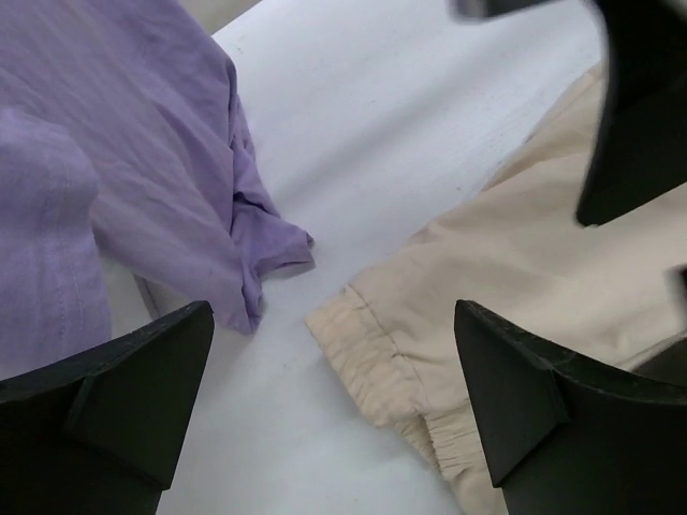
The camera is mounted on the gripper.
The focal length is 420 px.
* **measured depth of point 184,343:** 12.4 centimeters.
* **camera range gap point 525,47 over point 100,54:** 13.1 centimeters.
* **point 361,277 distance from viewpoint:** 36.1 centimeters.
